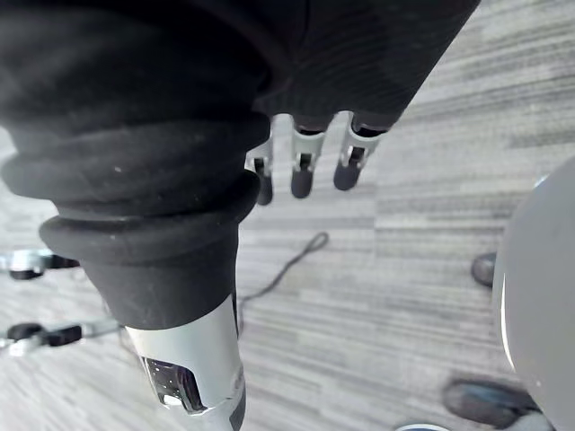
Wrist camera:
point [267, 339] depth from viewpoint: 0.780 meters
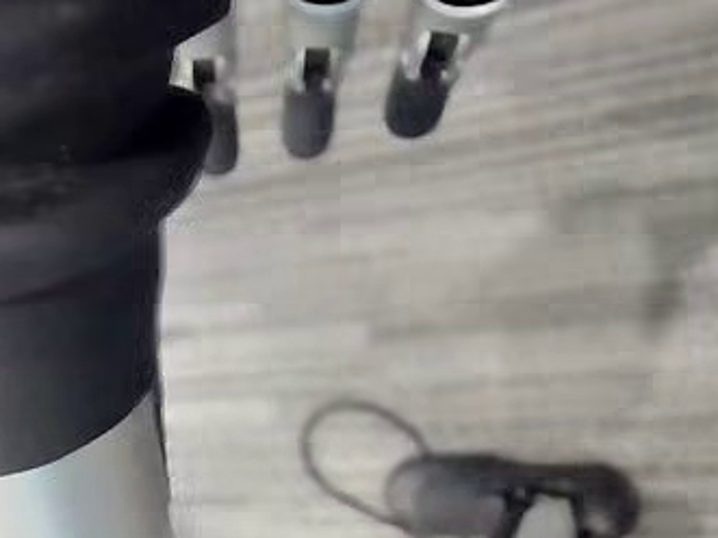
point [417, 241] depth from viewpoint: 0.617 meters
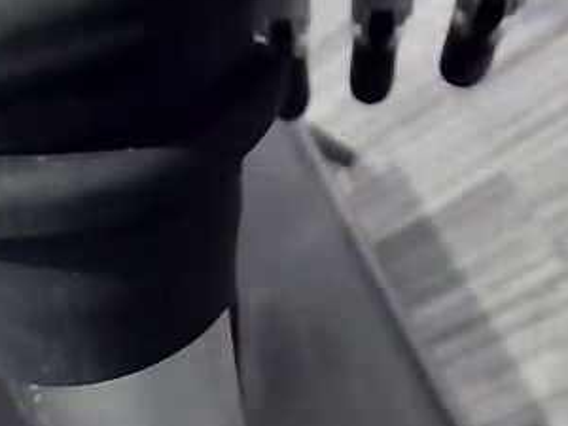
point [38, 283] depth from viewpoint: 0.064 meters
